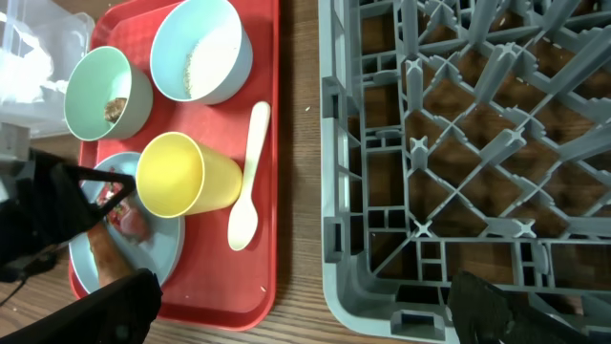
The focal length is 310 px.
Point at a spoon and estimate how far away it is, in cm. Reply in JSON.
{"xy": [242, 216], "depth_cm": 32.2}
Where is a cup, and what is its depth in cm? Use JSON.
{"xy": [187, 176], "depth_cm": 32.0}
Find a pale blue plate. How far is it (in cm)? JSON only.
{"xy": [154, 254], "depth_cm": 36.5}
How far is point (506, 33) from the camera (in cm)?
25.0
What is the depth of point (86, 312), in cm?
6.5
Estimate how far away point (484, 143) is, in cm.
26.1
